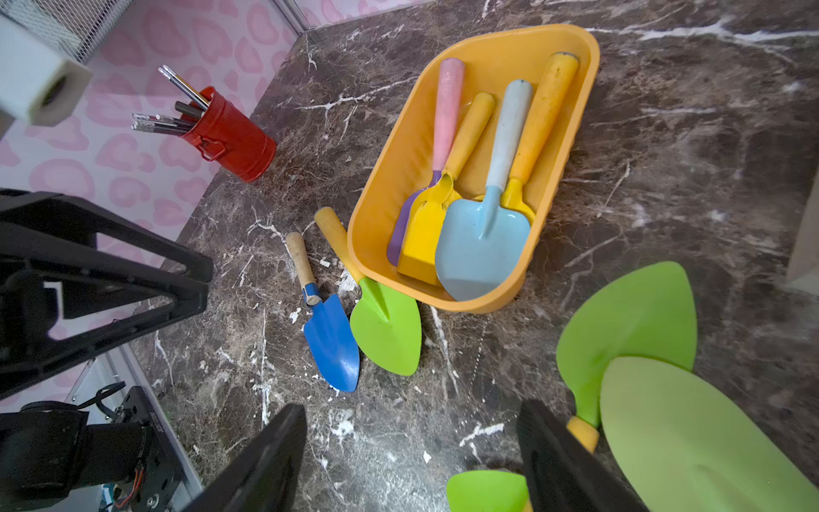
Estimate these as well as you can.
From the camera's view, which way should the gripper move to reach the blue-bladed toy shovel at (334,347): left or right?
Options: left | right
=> left
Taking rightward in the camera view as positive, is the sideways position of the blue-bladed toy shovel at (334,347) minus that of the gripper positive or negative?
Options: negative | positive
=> negative
